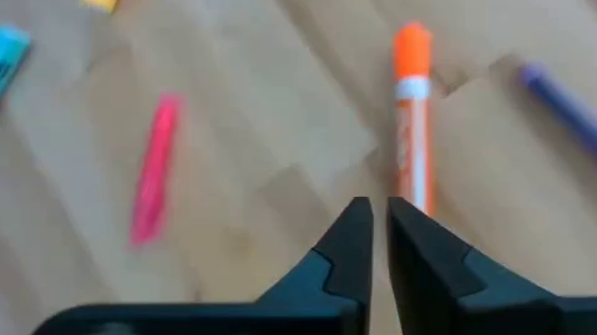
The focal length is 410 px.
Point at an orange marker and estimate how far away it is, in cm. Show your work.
Position in the image: (414, 39)
Edge pixels: (398, 119), (428, 118)
Size in the image = √((428 - 398)² + (119 - 118)²) = 30 px
Physical size ≈ 1.6 cm
Depth = focal length · physical size / size in the image = 410 · 1.6 / 30 = 21.9 cm
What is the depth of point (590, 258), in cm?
20.6
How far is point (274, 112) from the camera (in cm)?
23.3
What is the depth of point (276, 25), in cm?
23.5
